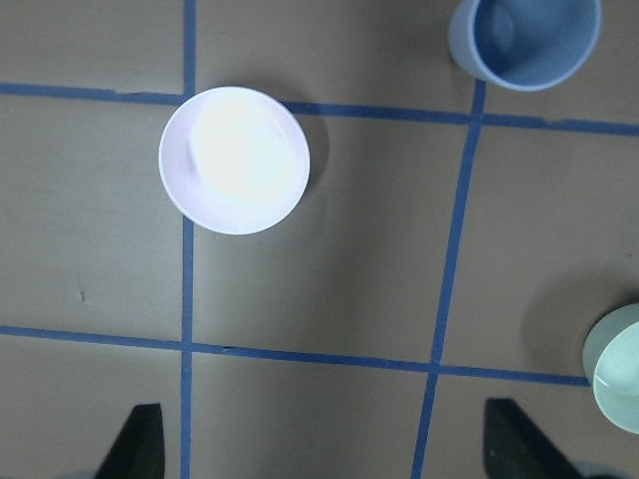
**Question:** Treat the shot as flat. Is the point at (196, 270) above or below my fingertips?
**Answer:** Above.

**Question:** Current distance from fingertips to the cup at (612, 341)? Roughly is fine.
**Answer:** Around 40 centimeters.

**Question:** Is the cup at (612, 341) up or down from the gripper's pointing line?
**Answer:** Down.

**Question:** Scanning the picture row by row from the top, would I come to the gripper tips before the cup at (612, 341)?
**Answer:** No.

